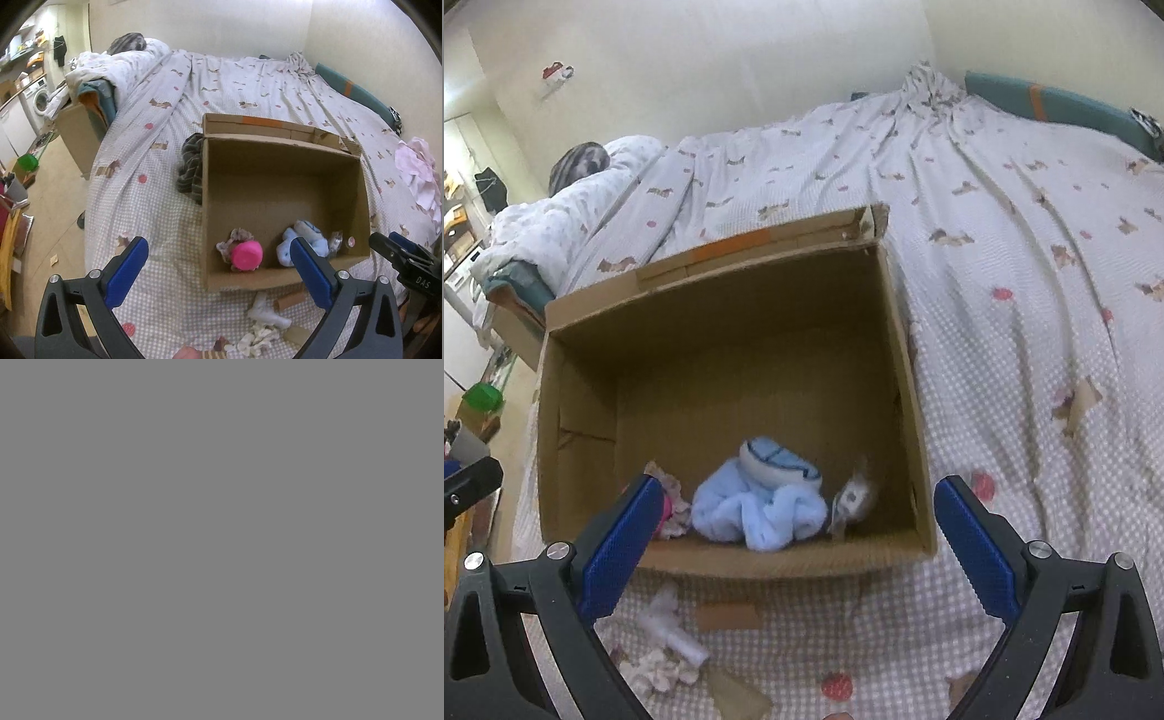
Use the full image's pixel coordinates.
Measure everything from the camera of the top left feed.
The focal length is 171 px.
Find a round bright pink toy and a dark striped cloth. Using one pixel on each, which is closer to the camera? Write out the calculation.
Round bright pink toy: at (247, 254), depth ~ 22.5 cm
Dark striped cloth: at (190, 168), depth ~ 31.6 cm
Depths: 22.5 < 31.6
Closer to the camera: round bright pink toy
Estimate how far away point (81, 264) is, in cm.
61.0
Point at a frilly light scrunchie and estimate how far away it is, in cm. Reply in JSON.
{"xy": [235, 240], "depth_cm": 27.2}
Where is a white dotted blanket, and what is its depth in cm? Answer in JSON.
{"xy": [154, 209], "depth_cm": 30.7}
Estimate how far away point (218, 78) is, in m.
0.759
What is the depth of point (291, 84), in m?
0.914
